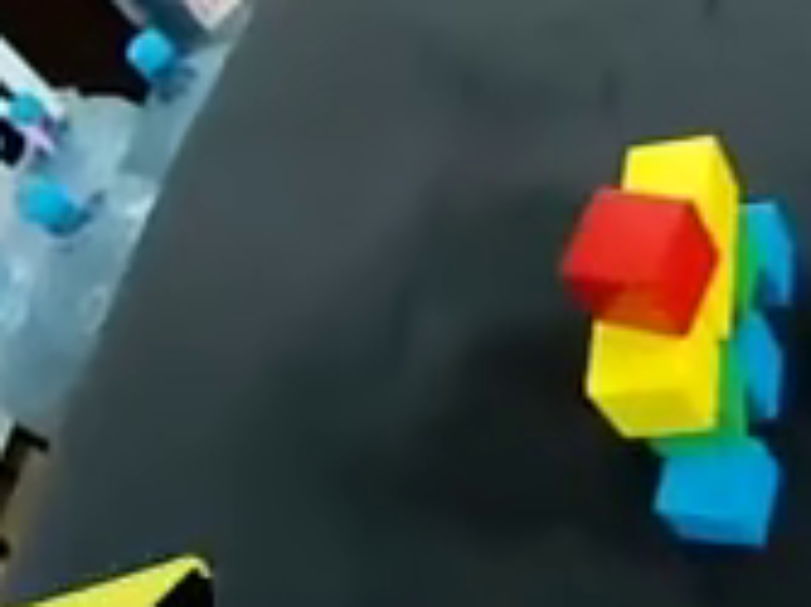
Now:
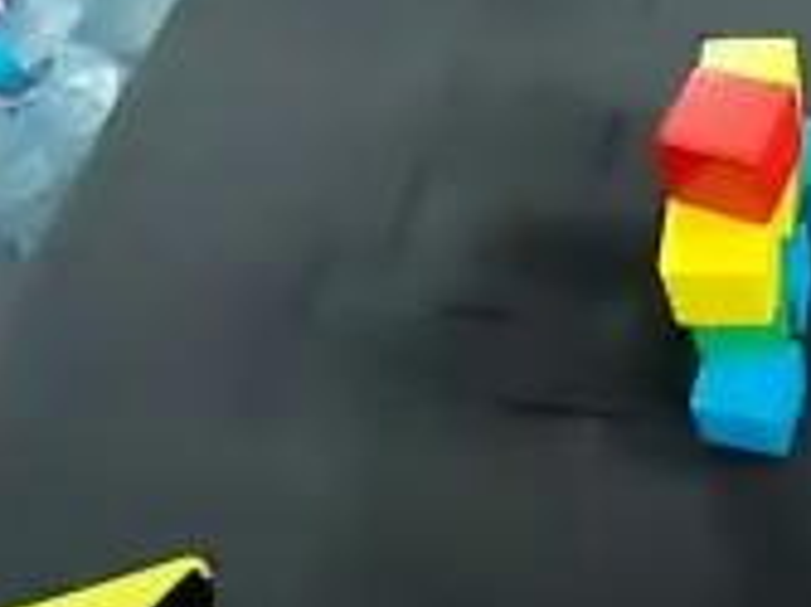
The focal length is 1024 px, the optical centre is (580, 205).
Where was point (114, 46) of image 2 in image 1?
[162, 172]
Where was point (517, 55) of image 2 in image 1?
[491, 163]
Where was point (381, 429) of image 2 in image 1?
[385, 544]
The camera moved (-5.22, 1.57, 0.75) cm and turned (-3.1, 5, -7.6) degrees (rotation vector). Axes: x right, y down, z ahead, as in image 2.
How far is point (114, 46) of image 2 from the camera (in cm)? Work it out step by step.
Match in image 1: (162, 172)
Lens distortion: too large to triangulate
Depth ≈ 131.0 cm
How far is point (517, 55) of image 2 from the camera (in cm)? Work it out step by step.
Match in image 1: (491, 163)
Lens distortion: small
Without the rotation = (491, 163) rotated by (3.1, -5, 7.6) degrees = (410, 89)
Parallax in x = 410 - 517 = -107 px
Pixels from centre = 410 - 580 = -170 px
Depth = (focal length · move right - pixels from centre · move ahead) / parallax = (1024 · (-5.22) - (-170) · 0.75) / (-107) = (-5345.28 - (-127.5)) / (-107) = -5217.78 / (-107) = 48.8 cm
